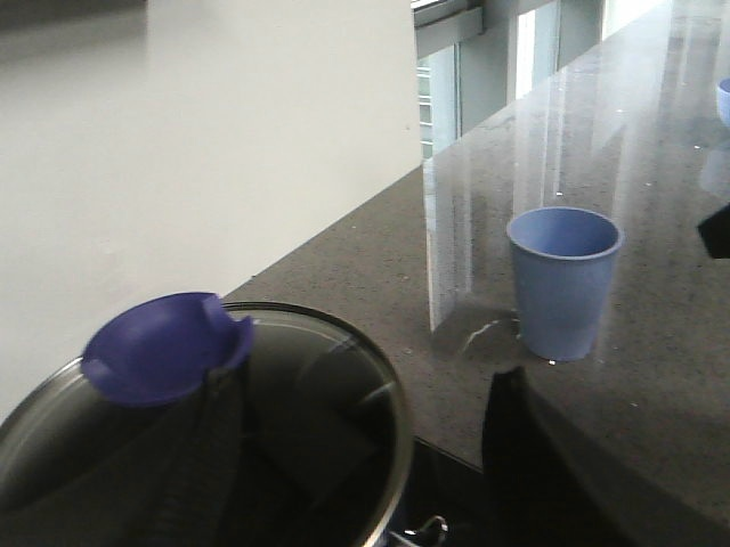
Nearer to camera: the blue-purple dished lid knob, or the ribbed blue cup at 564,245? blue-purple dished lid knob
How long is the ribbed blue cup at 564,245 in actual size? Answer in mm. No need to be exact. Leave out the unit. 120
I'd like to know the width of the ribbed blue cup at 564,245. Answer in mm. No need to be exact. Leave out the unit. 70
